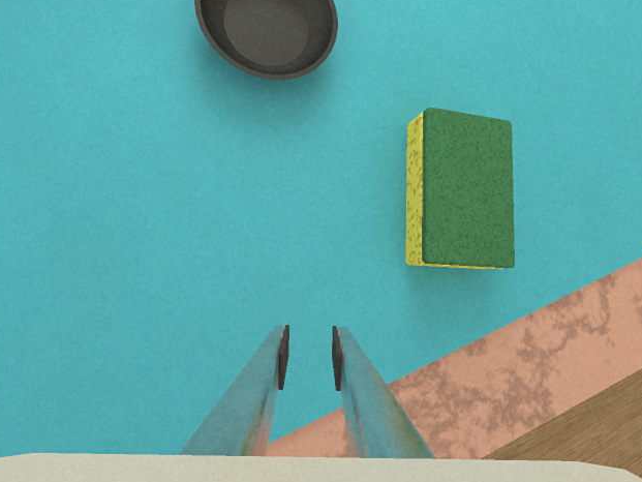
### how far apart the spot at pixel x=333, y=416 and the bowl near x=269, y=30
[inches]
8.9 in.

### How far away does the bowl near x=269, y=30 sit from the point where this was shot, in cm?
22.1 cm.

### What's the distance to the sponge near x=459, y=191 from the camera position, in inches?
8.6 in.

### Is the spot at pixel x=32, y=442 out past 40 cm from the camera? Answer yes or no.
No.

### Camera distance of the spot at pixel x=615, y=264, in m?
0.278 m.

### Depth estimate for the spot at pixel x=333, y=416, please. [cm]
21.4 cm.

